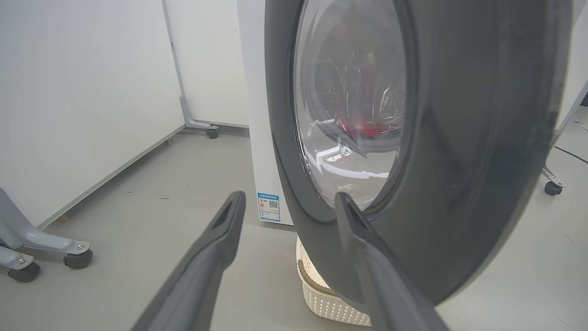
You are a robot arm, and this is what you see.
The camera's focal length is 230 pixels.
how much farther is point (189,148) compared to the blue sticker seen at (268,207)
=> ~47.1cm
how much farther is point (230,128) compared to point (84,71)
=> ~56.0cm
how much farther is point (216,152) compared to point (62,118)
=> ~46.4cm
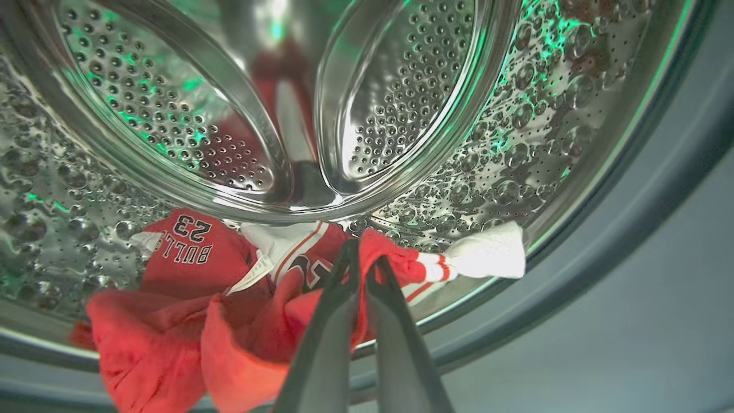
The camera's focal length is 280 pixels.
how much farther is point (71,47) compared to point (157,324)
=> ~10.6cm
